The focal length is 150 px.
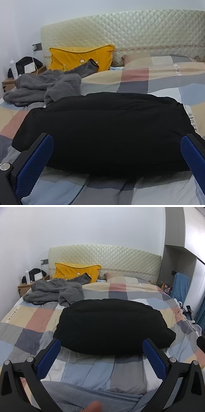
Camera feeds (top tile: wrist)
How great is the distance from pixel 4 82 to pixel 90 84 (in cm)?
113.2

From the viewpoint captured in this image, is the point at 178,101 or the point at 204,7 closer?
the point at 178,101

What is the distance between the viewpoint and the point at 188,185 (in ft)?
1.083

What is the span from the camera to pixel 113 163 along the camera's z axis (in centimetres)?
35.9

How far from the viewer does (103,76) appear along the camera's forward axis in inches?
40.52

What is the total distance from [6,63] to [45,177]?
5.371 feet

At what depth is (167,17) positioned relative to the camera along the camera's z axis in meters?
1.128

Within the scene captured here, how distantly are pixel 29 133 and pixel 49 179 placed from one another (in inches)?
6.17

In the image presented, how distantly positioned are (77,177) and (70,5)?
5.130 ft

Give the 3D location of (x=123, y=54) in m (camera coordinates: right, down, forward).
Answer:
(0.192, -0.445, 1.371)

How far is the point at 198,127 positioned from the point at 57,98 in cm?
70.5

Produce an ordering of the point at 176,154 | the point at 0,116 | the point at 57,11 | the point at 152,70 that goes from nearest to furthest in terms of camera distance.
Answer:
the point at 176,154 < the point at 0,116 < the point at 152,70 < the point at 57,11

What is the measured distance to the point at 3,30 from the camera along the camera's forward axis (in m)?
1.405

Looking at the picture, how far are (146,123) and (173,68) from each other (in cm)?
78.0

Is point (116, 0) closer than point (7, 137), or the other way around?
point (7, 137)

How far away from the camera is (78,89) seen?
92.3 cm

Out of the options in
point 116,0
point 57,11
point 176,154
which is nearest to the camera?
point 176,154

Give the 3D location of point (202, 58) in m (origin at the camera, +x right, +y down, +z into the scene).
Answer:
(0.964, -0.410, 1.217)

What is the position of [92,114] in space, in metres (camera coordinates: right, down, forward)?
(-0.027, 0.034, 0.429)

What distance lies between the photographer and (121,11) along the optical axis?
49.86 inches

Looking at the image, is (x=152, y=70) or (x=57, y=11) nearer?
(x=152, y=70)

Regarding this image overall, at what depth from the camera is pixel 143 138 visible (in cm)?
36.0

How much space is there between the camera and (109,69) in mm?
1294
